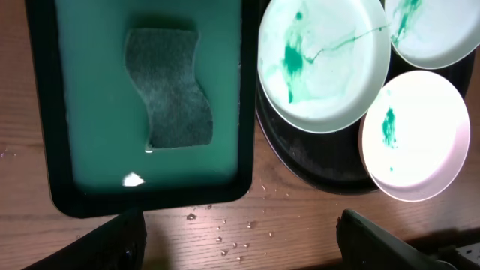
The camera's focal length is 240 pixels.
Camera's-eye view: which sideways move, left or right, would carry the gripper clear of the green sponge? Answer: right
To remove the green sponge from the shot by discarding one half, right or left, which half goes? Answer: left
If this photo were cut into a left photo and a right photo, which one, left or right, would the black tray at (80, 205) mostly be missing from? Answer: right
